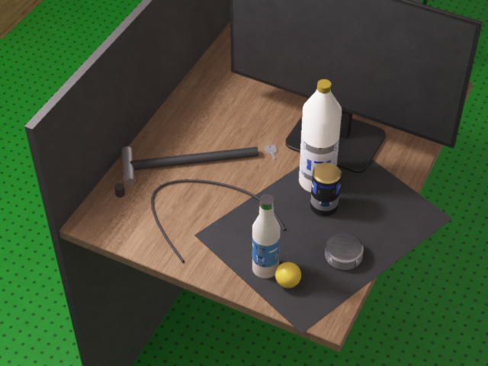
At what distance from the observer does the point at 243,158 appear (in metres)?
2.374

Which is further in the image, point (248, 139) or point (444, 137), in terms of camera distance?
point (248, 139)

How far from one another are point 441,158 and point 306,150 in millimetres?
1466

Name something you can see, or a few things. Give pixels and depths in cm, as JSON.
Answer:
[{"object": "bottle", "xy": [319, 132], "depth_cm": 214.7}]

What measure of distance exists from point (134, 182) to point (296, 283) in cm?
49.6

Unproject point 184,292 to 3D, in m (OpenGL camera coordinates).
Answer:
(-0.195, -0.360, -3.140)

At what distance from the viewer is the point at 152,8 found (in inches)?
89.75

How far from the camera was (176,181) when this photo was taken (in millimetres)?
2318

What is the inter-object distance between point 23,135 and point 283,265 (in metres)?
1.854

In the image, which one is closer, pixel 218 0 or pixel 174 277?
pixel 174 277

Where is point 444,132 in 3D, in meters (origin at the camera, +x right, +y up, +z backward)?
(0.466, 0.118, -2.221)

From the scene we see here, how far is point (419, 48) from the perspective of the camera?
2.091 metres

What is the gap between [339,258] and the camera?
211.7 centimetres

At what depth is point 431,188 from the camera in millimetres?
3447

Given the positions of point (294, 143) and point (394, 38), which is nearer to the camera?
point (394, 38)

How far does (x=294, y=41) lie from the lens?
88.80 inches

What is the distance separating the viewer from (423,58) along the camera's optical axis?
6.904 feet

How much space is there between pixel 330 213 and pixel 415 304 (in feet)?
3.243
